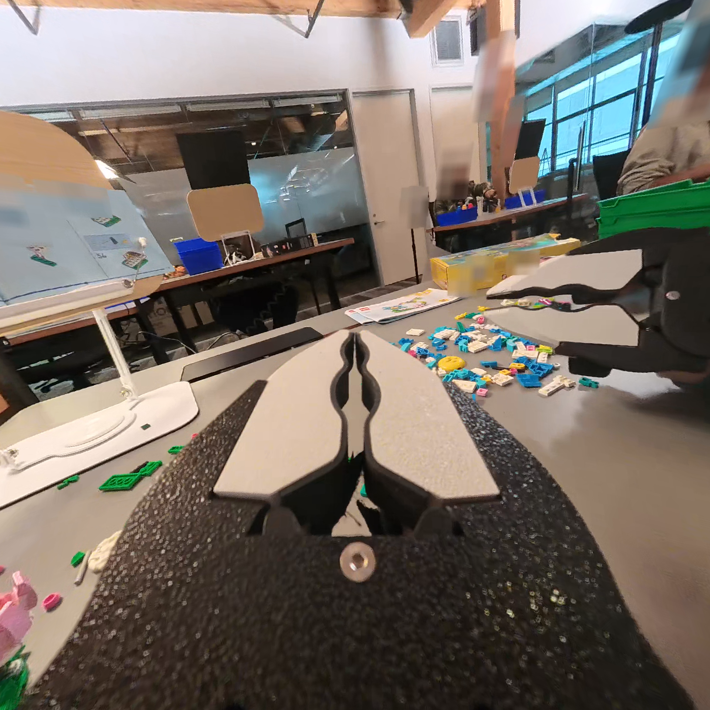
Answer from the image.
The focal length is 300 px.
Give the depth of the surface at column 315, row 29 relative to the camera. 10.8 feet.
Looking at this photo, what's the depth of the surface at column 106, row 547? 0.7 feet.
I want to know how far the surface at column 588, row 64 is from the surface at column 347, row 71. 10.8 feet.
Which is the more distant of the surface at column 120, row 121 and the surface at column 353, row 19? The surface at column 353, row 19.
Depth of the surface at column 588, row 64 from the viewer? 13.1 feet.
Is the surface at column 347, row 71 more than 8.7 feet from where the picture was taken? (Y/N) Y.
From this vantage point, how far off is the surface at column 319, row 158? 12.2 feet.
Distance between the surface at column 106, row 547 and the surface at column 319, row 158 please 14.4 feet.
